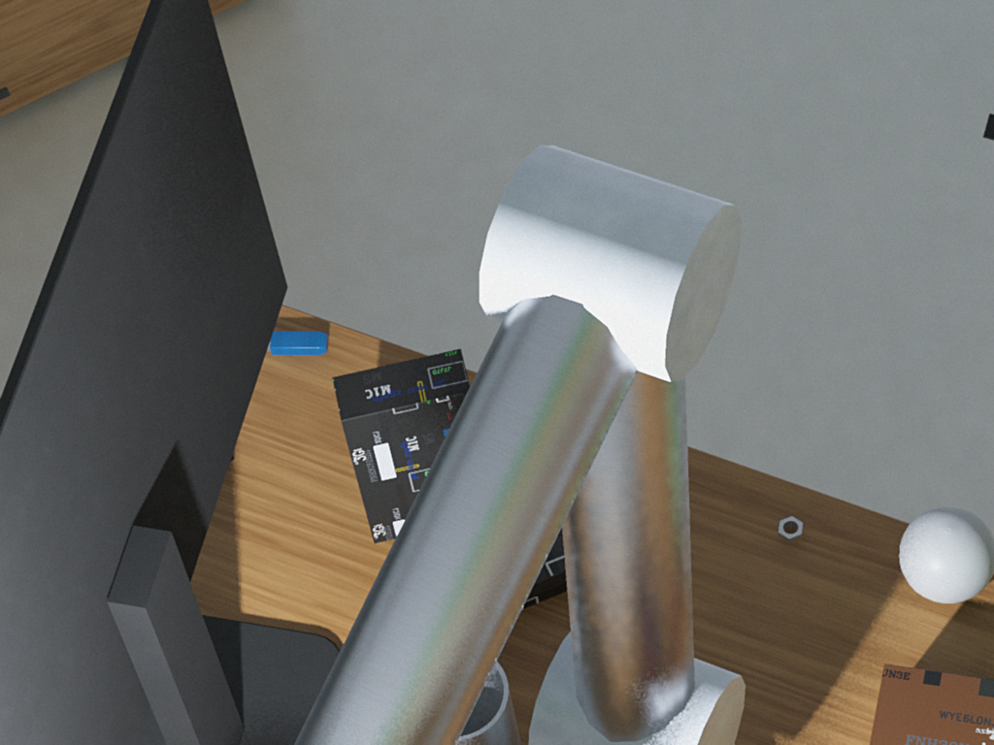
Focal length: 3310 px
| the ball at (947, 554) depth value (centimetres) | 224 |
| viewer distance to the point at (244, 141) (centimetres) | 217 |
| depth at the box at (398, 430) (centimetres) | 225 |
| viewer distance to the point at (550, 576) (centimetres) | 230 |
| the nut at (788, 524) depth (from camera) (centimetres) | 233 |
